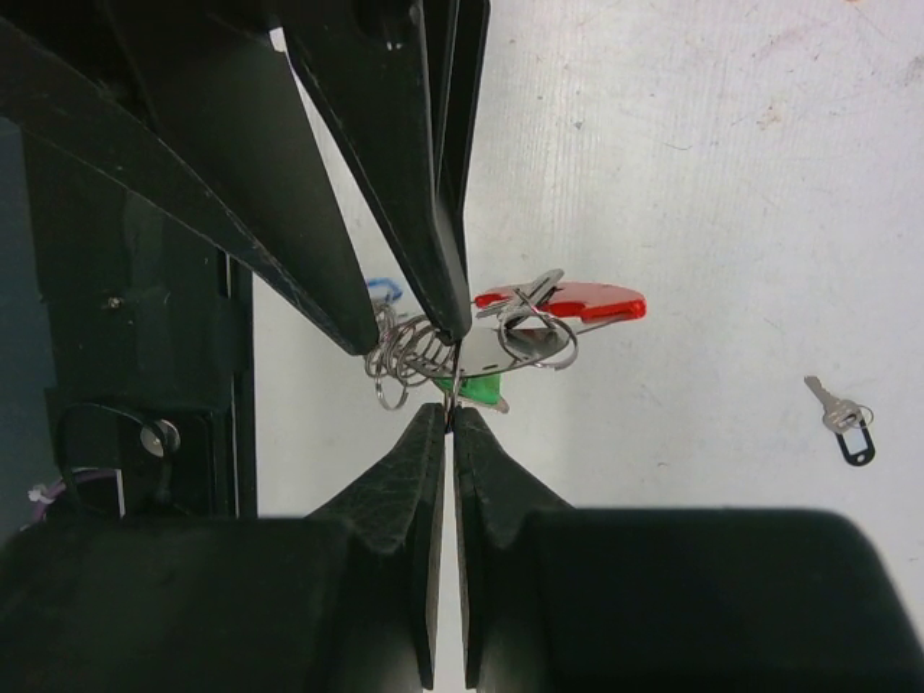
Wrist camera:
- remaining TCP advance to the silver key located at [842, 415]? Tell me briefly.
- Roughly 0.150m ahead of the tips.
- Need the left-right offset of the silver key located at [842, 415] wrt the fingertips. Tell me briefly.
- My estimate is 0.290m right.
